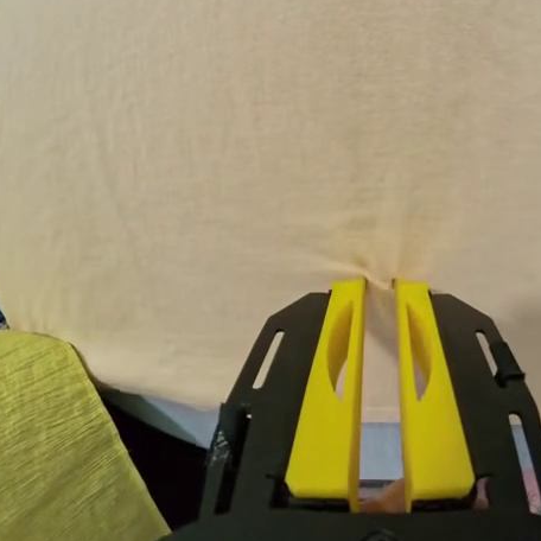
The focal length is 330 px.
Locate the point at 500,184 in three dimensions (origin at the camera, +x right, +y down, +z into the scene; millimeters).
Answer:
(128, -54, 155)

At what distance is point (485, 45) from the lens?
12.6cm

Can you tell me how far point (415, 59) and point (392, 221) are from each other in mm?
96

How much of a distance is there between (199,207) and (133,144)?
0.073m

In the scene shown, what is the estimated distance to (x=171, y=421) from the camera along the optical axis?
1.362ft

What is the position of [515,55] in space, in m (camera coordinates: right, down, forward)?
(0.117, -0.121, 0.121)

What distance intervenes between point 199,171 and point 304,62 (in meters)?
0.099

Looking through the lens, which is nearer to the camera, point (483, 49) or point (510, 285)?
point (483, 49)

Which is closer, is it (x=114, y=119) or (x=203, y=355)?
(x=114, y=119)

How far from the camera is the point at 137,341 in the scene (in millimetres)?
349

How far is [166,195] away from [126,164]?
1.75 inches

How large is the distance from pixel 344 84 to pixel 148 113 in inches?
5.43

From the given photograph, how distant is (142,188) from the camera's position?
0.827 ft

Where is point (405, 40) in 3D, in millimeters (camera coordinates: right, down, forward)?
(61, -125, 143)

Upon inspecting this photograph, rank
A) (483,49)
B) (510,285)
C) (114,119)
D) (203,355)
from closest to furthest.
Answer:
(483,49), (510,285), (114,119), (203,355)

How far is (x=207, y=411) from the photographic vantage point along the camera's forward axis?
1.204 feet

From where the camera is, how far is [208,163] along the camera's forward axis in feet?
0.727

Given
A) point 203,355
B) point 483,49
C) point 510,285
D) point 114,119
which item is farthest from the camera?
point 203,355

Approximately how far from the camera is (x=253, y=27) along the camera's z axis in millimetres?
171

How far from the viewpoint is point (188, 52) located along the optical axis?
0.632 ft

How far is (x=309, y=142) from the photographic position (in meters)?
0.190

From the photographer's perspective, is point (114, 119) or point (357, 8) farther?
point (114, 119)

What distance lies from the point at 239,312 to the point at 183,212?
0.293 feet
